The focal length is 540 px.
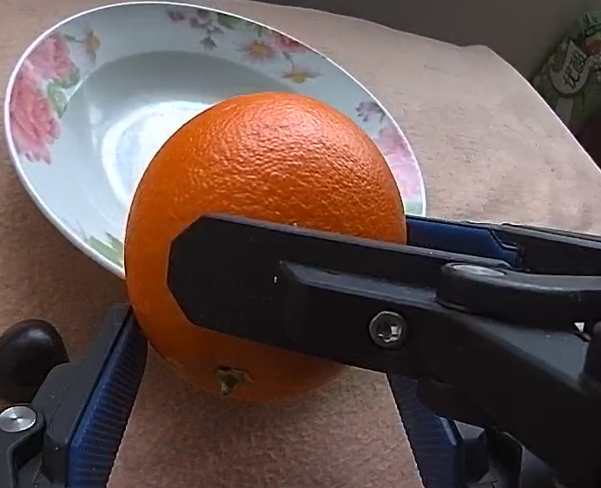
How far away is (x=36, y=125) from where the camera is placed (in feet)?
0.57

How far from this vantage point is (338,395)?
0.607 feet

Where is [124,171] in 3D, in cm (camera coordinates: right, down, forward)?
(-7.1, -2.8, 20.6)

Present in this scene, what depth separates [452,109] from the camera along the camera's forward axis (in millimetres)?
371

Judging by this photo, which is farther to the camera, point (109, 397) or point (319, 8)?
point (319, 8)

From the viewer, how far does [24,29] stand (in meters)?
0.24

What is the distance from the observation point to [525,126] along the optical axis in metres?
0.41

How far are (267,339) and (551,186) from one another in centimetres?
34.7

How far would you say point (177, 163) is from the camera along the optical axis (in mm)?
101

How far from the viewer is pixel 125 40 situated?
228 mm

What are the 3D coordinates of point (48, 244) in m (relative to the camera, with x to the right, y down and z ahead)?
(-0.090, 0.002, 0.176)

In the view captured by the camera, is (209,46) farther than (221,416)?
Yes

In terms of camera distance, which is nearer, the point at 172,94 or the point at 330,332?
the point at 330,332

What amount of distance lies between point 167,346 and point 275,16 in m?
0.31

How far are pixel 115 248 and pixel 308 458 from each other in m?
0.09

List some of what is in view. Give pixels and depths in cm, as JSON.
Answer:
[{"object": "floral plate", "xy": [67, 93], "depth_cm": 19.7}, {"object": "big orange", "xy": [267, 163], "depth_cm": 9.7}]

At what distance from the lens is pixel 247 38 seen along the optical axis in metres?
0.26

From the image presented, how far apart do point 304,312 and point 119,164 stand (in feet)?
0.52
